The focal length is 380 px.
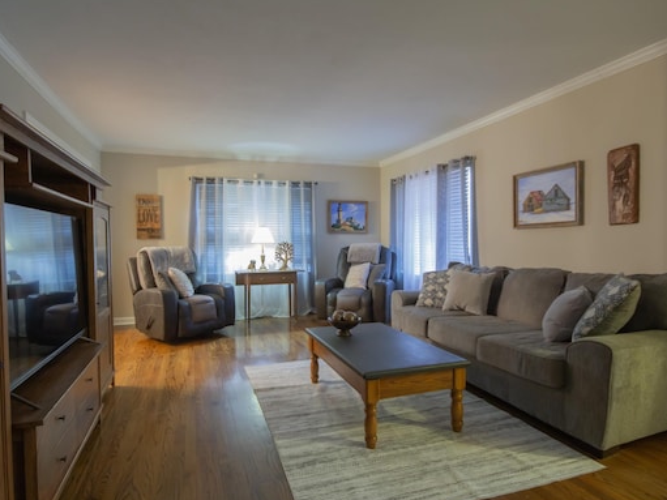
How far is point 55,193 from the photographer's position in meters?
1.75

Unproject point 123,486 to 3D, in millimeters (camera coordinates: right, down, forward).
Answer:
(-955, 1071, 1709)

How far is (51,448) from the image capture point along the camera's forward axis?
59.1 inches

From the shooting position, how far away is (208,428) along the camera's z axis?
2.26 m

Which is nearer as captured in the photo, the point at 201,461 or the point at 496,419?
the point at 201,461

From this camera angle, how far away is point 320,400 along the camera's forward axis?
8.68 feet

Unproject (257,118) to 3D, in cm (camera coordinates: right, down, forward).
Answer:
(-76, -132, 381)

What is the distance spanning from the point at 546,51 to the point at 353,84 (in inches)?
52.3

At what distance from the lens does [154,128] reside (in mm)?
4116

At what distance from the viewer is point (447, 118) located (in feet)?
13.0

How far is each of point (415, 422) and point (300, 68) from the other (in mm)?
2476

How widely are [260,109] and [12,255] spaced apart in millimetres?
2487

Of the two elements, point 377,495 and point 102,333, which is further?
point 102,333

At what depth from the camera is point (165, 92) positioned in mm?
3113

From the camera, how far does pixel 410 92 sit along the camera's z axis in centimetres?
322

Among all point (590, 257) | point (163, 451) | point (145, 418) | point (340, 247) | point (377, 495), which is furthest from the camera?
point (340, 247)

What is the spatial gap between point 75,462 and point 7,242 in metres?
1.12

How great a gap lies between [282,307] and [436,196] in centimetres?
265

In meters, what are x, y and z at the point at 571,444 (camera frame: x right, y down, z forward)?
(1.27, 1.04, 2.10)

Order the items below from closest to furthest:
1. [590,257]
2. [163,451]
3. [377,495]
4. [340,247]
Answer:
[377,495] < [163,451] < [590,257] < [340,247]

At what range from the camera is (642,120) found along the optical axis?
2.70 m

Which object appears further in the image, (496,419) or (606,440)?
(496,419)

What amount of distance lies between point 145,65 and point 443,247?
11.4 ft
